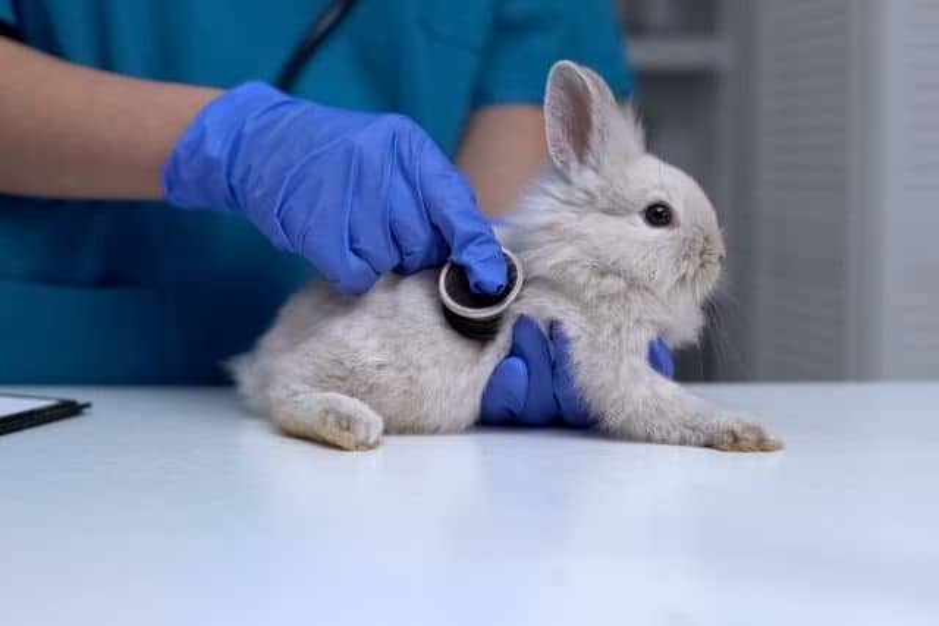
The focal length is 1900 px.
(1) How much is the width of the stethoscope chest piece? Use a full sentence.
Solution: The estimated width of the stethoscope chest piece is 43 mm.
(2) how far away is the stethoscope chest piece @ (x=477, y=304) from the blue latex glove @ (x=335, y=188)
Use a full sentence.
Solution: A straight line from the blue latex glove @ (x=335, y=188) to the stethoscope chest piece @ (x=477, y=304) would be 103 mm long.
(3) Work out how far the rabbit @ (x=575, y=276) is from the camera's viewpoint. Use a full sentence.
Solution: In this image, the depth of the rabbit @ (x=575, y=276) is roughly 957 mm.
